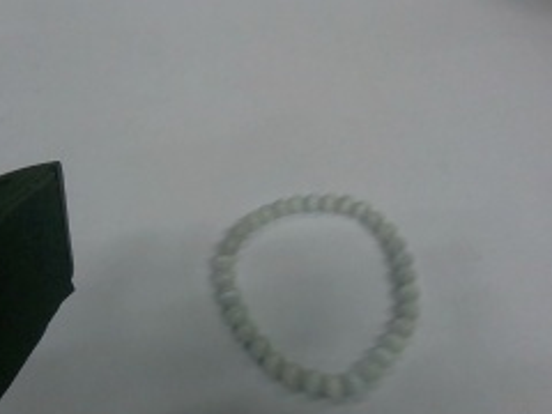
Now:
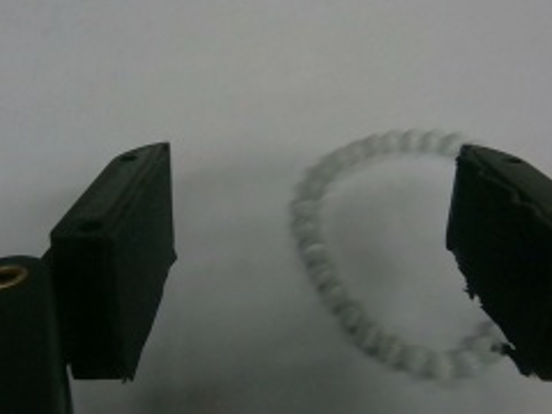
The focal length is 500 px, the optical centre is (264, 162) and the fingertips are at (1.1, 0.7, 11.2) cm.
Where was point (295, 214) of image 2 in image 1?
[214, 267]
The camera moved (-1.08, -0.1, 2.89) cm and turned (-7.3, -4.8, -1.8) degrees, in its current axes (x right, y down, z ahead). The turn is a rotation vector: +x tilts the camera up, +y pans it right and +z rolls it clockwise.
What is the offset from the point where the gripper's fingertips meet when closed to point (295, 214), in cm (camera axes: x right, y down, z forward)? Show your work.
Match in image 1: (214, 267)
Lens distortion: small
Corrected for the turn = (214, 267) rotated by (7.3, 4.8, 1.8) degrees = (254, 201)
Disparity in x = 254 − 295 = -41 px
Pixels from centre = 254 − 264 = -10 px
Depth = (focal length × move right − pixels from centre × move ahead) ÷ disparity = (500 × (-1.08) − (-10) × 2.89) ÷ (-41) = (-540 − (-28.9)) ÷ (-41) = -511.1 ÷ (-41) = 12.5 cm
Right of the camera = (x − centre x) × depth ÷ focal length = (295 − 264) × 12.5 ÷ 500 = 0.8 cm
Down from the camera = (y − centre y) × depth ÷ focal length = (214 − 162) × 12.5 ÷ 500 = 1.3 cm
From the fingertips = (right, down, depth) − fingertips = (0.8, 1.3, 12.5) − (1.1, 0.7, 11.2) = (-0.3, 0.6, 1.3) cm
Between the fingers? maybe
